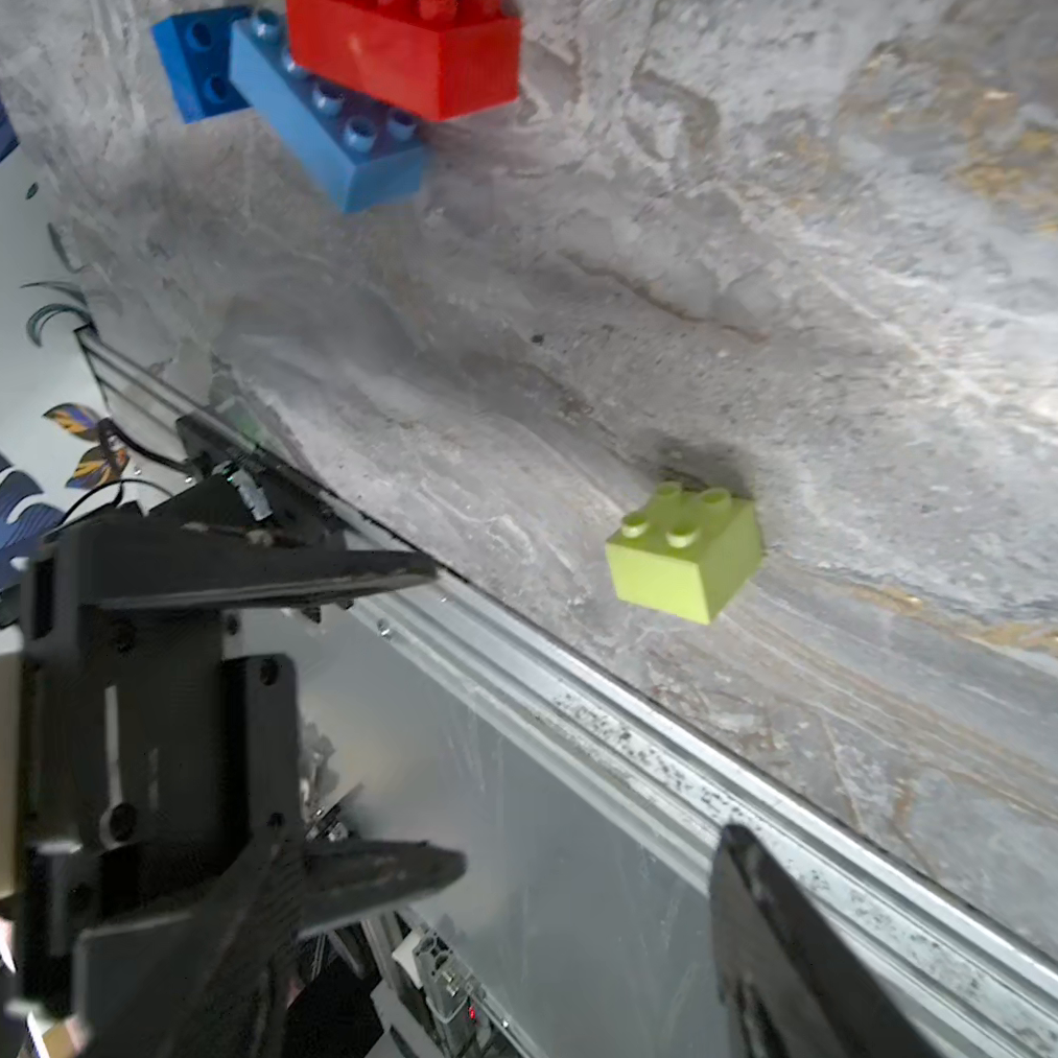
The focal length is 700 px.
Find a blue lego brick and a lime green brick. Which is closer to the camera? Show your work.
Blue lego brick: pixel (360, 150), depth ≈ 21.1 cm
Lime green brick: pixel (687, 542), depth ≈ 18.8 cm
Comparison: 18.8 < 21.1
Closer to the camera: lime green brick
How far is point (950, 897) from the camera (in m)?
0.21
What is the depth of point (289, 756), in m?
0.19
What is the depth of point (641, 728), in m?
0.29
